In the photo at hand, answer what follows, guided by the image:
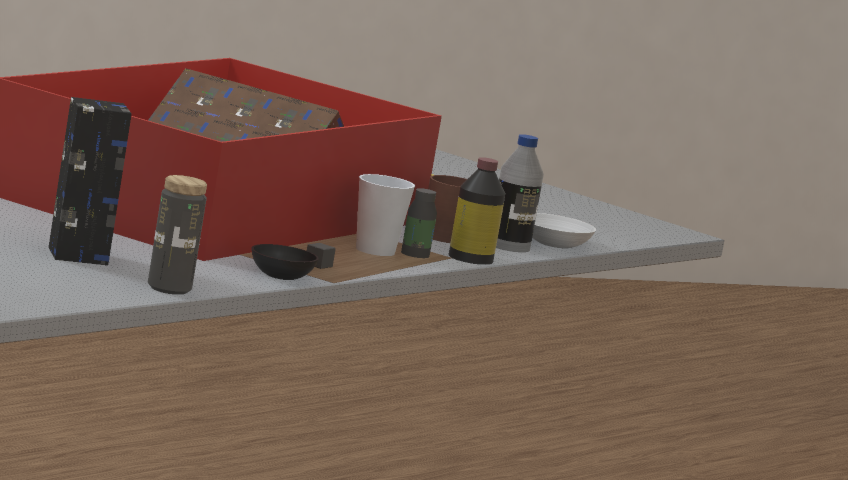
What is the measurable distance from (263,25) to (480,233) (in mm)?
2844

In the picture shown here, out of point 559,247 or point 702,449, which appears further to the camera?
point 702,449

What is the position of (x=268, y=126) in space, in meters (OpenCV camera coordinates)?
(-0.231, -0.169, 4.905)

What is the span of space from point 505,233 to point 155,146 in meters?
0.642

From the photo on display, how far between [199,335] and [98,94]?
2.114 metres

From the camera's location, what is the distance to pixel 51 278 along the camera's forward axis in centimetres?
435.3

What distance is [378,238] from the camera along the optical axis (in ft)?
15.804

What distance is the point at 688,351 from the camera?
7.678m

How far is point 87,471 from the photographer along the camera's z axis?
5951mm

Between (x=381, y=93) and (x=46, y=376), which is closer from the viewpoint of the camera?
(x=46, y=376)

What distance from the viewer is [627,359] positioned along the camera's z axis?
24.598 ft

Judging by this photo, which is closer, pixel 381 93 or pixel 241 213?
pixel 241 213

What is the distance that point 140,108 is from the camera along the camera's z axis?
16.673ft

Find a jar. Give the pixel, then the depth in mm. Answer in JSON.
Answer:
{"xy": [177, 235], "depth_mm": 4358}

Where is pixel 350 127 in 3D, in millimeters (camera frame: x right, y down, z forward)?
(-108, -165, 4852)

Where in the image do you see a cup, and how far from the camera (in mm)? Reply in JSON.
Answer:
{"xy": [381, 213], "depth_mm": 4805}

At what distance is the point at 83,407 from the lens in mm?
6354

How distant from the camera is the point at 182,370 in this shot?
6745mm

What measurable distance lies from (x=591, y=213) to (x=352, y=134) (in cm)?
67.8
